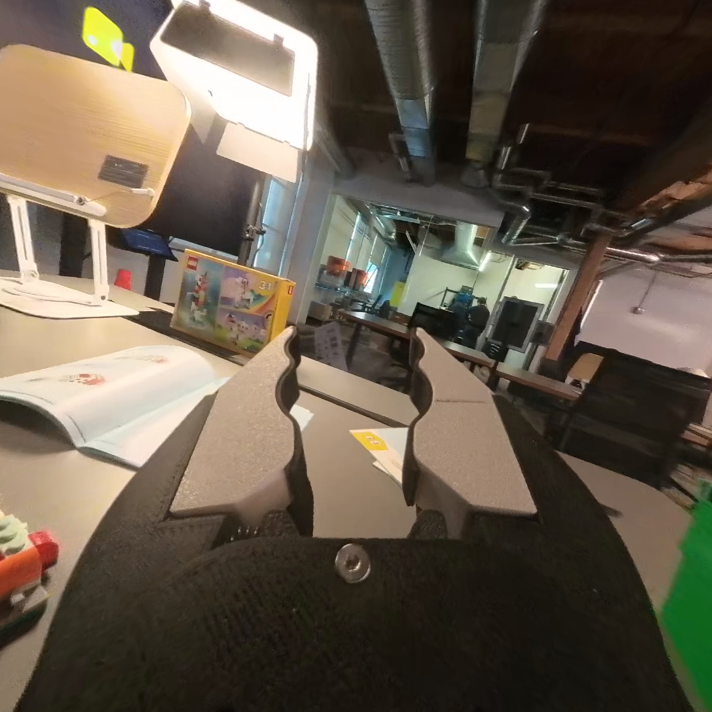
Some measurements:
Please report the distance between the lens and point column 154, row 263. Around 173.4 cm.
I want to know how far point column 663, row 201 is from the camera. The depth is 351.2 cm.
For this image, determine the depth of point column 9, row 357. I'd estimate 29.1 cm.
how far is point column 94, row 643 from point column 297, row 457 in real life Somewhere around 4.3 cm.
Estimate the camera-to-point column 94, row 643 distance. About 4.5 cm.
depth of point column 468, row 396 Its depth is about 9.1 cm.
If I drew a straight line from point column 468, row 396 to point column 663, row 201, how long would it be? Roughly 528.5 cm in a straight line.
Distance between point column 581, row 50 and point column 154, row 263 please About 383.0 cm.
